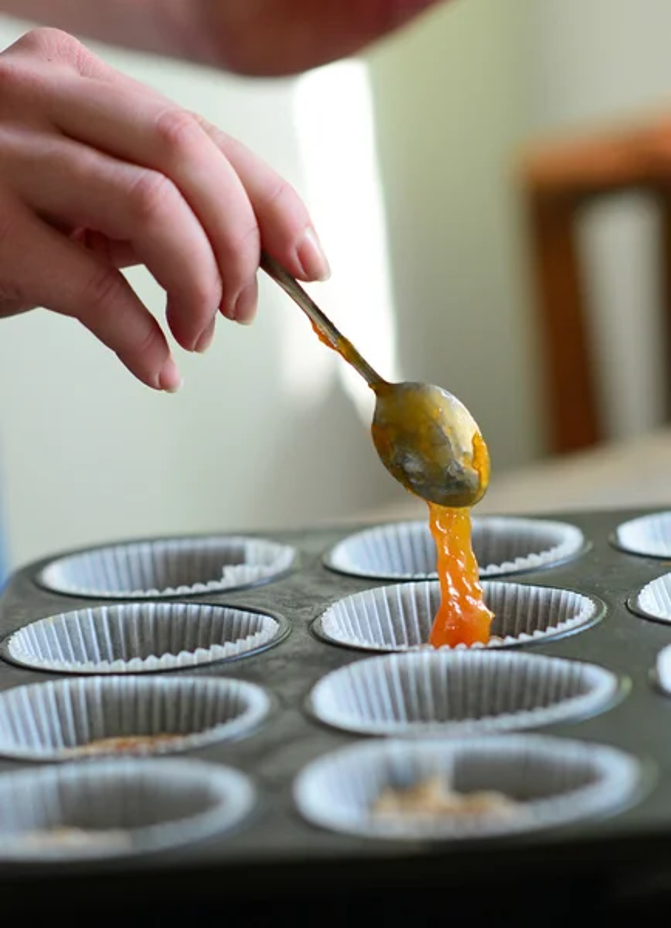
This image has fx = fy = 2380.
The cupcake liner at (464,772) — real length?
Approx. 6.9 cm.
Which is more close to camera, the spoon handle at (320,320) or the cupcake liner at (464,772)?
The cupcake liner.
